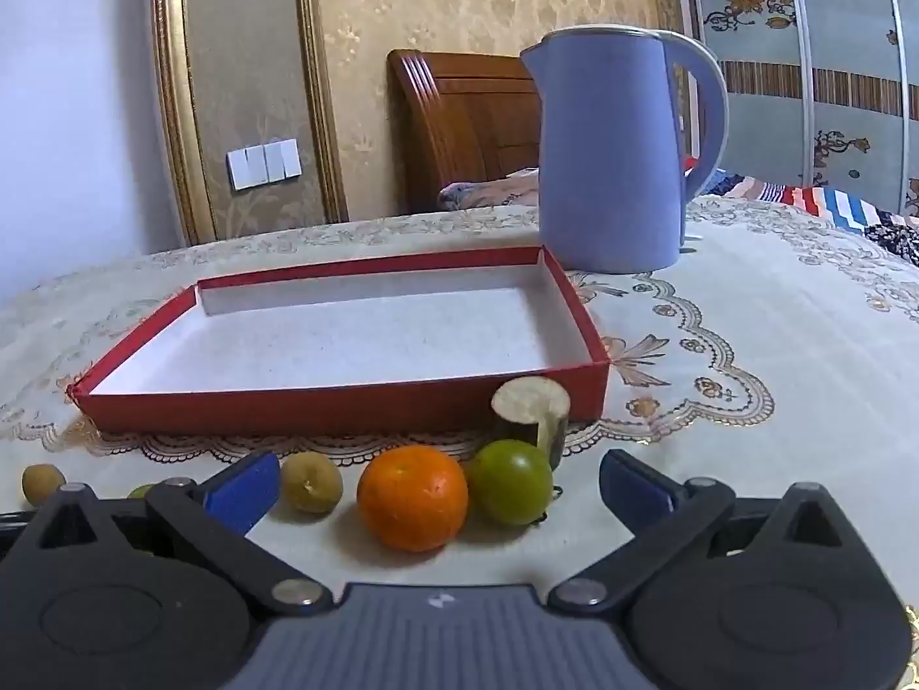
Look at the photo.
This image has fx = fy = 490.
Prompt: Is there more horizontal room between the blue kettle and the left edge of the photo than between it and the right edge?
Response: Yes

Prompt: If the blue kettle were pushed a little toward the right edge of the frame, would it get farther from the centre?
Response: Yes

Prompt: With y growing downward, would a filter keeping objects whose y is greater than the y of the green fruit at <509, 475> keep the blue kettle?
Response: No

